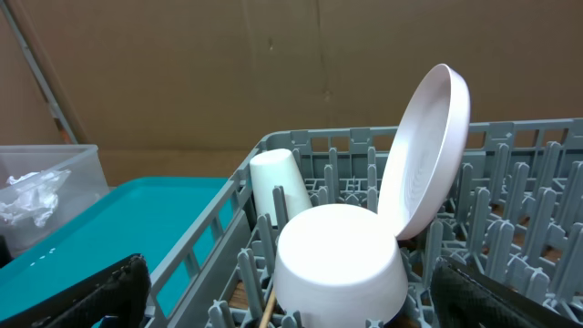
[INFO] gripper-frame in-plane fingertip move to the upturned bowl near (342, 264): Right 3.8 cm, then down 8.6 cm.
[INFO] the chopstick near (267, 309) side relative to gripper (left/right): Left.
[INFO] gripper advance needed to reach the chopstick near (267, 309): 11.8 cm.
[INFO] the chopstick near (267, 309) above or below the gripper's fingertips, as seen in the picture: Below.
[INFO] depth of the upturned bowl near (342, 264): 21.5 cm.
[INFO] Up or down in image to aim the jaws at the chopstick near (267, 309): Down.
